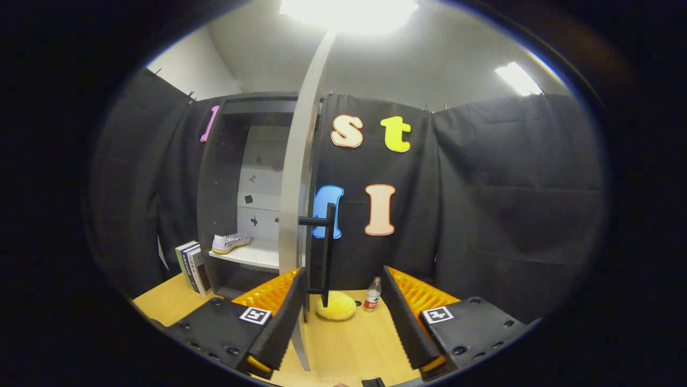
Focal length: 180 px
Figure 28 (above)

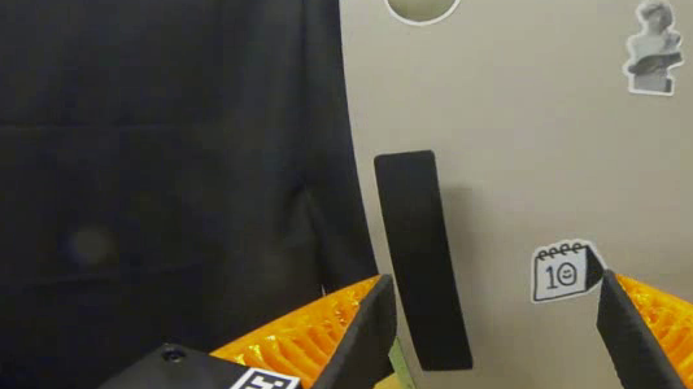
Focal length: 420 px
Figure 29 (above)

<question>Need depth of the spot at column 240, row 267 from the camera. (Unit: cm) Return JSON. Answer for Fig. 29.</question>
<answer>{"value_cm": 109}</answer>
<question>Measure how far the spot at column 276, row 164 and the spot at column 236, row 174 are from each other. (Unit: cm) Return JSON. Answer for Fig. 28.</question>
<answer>{"value_cm": 19}</answer>
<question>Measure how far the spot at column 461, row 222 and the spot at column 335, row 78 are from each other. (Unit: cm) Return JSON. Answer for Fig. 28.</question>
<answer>{"value_cm": 172}</answer>
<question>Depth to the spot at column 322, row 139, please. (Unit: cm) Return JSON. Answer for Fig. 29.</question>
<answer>{"value_cm": 115}</answer>
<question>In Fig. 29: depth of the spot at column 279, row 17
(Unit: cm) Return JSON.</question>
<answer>{"value_cm": 119}</answer>
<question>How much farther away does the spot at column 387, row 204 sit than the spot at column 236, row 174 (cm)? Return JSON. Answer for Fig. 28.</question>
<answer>{"value_cm": 20}</answer>
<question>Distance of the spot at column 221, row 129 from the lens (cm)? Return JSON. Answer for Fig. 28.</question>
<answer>{"value_cm": 44}</answer>
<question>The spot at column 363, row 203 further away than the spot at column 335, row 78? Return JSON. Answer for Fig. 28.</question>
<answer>{"value": false}</answer>
